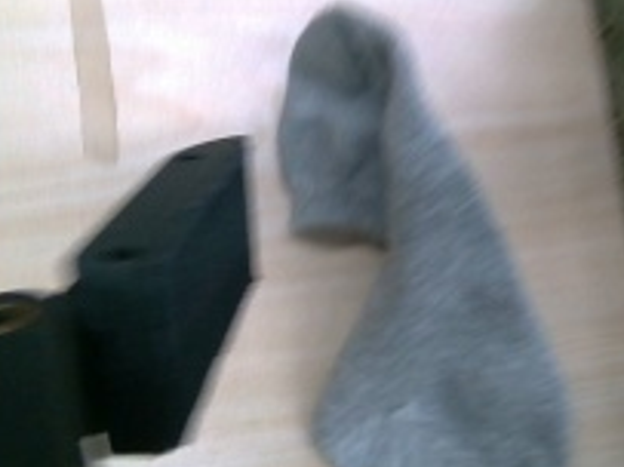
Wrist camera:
Determine whether the grey sock seen at [425, 290] is positioned at a distance of less than 3 in from the camera. (Y/N) -> N
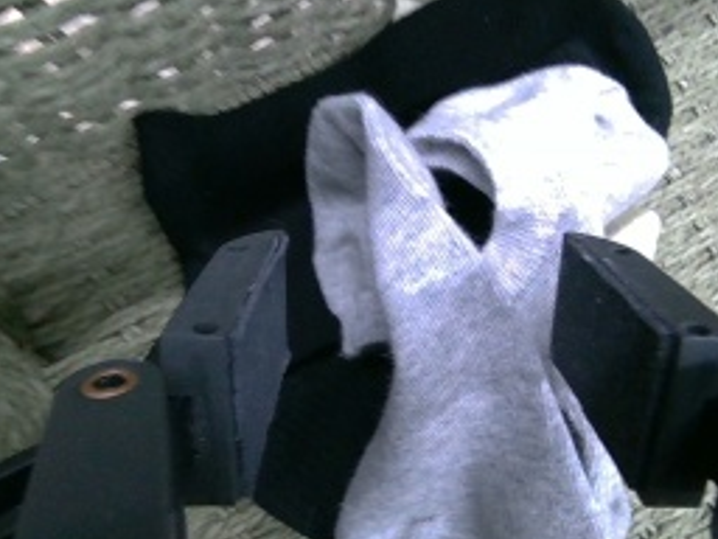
Determine whether pixel [671, 231] is positioned at a distance of less than 6 in from the camera. (Y/N) -> N
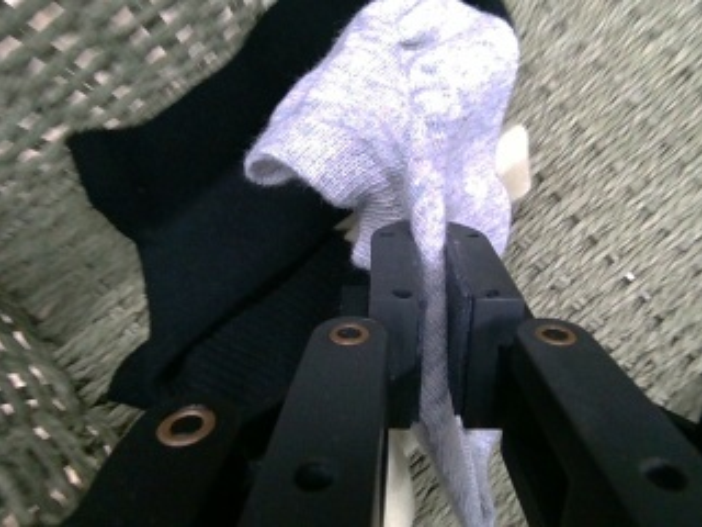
Determine whether the grey sock seen at [411, 121] is positioned at a distance of less than 1.7 in from the camera. (Y/N) -> N
